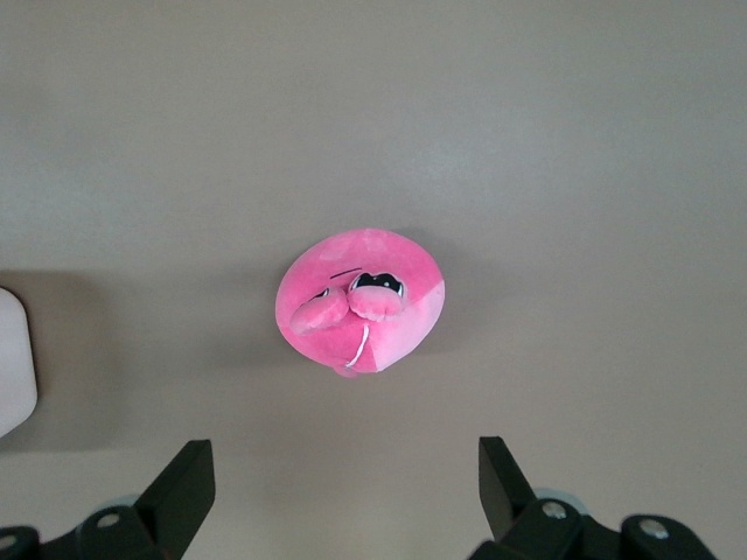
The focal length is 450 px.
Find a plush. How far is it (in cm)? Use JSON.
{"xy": [358, 302], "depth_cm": 40.9}
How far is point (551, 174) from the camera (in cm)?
55.6
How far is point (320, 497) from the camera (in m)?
0.64
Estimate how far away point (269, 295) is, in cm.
59.3
